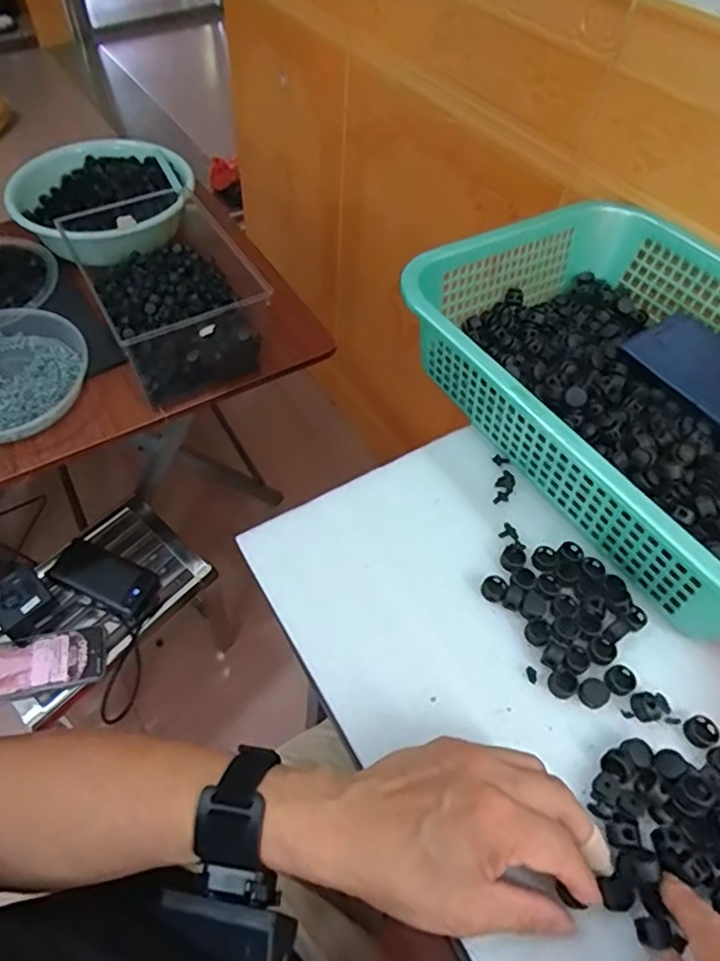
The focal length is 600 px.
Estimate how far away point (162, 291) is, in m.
0.80
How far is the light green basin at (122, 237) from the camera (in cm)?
101.8
